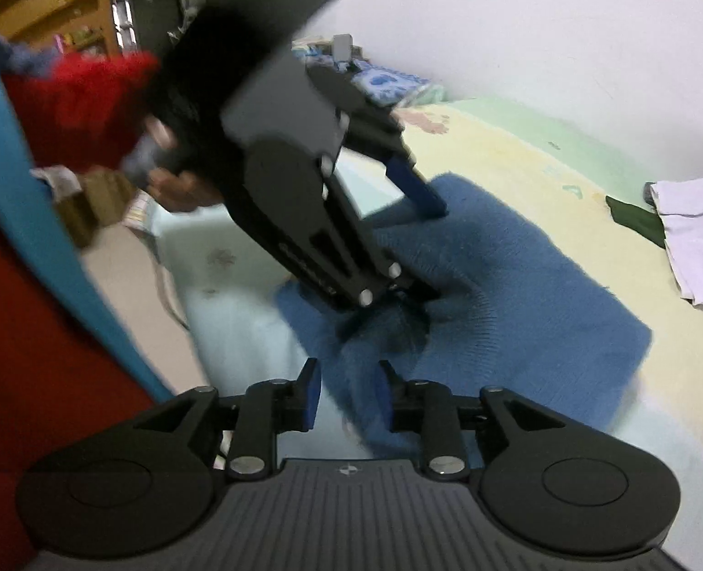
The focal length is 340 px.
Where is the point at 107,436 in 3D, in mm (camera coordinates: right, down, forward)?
(-54, 33, 55)

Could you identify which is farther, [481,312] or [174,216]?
[174,216]

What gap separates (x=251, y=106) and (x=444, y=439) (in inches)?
5.12

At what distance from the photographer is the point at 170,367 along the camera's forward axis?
3.478ft

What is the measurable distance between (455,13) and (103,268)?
1810 millimetres

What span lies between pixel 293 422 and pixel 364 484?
0.153ft

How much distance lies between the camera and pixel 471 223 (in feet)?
0.691

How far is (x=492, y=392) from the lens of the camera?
0.289 feet

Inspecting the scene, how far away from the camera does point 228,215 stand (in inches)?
13.69

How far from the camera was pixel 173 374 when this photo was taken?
1045 mm

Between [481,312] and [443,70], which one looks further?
[443,70]

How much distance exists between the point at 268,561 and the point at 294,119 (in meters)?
0.151

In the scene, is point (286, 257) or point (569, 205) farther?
point (569, 205)

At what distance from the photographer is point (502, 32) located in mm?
579

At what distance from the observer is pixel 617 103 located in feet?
1.492

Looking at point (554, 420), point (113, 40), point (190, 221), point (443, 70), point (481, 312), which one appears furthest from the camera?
point (113, 40)

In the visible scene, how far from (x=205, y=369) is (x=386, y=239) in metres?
0.158

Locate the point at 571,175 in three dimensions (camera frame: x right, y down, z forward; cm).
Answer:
(34.2, -17.1, 43.0)

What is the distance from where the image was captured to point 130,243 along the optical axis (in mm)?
1505

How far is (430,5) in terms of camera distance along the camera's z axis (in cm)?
68.3

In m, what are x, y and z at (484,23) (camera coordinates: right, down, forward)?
(0.325, -0.643, 0.603)

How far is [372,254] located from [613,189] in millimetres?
501

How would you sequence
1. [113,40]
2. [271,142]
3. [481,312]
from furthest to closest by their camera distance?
[113,40]
[481,312]
[271,142]
